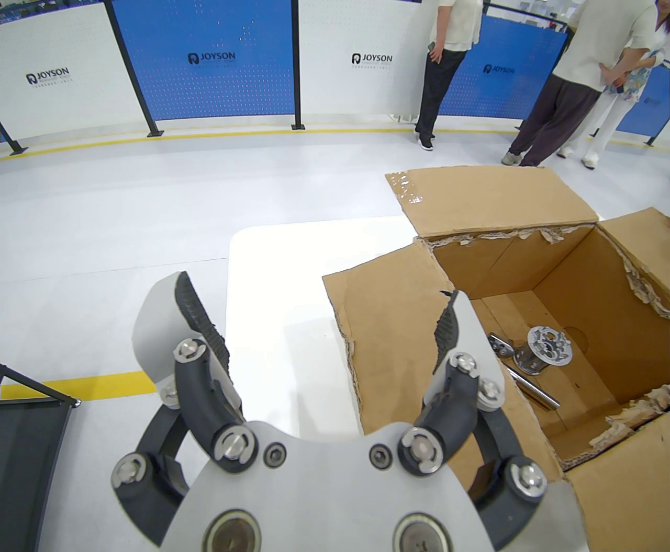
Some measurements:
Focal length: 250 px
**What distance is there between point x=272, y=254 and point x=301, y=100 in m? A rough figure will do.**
2.8

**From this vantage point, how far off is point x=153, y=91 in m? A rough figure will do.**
2.2

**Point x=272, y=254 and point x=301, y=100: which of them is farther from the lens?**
point x=301, y=100

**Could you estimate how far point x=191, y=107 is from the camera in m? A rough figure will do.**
2.4

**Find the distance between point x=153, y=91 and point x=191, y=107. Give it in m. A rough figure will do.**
0.3

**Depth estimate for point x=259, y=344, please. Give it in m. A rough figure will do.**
0.4

